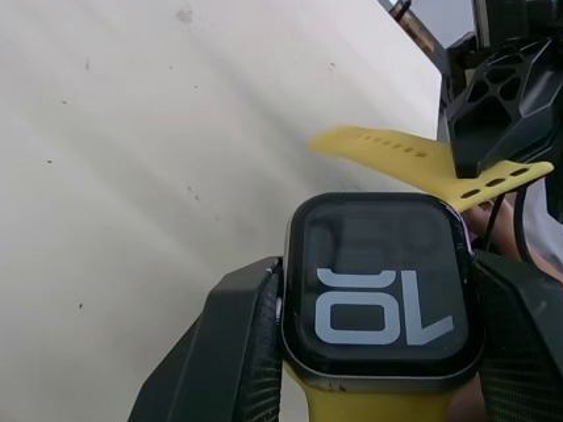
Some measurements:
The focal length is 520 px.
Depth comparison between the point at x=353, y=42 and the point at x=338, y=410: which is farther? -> the point at x=353, y=42
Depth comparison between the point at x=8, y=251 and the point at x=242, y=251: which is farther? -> the point at x=242, y=251
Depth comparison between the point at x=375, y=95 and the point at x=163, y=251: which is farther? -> the point at x=375, y=95
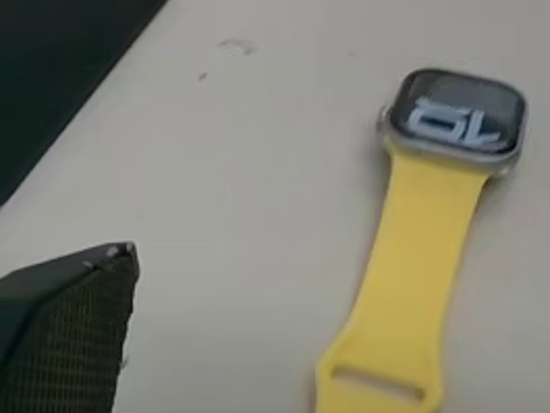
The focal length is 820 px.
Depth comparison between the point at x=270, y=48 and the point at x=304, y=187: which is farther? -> the point at x=270, y=48
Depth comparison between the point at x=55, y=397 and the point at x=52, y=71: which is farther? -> the point at x=52, y=71
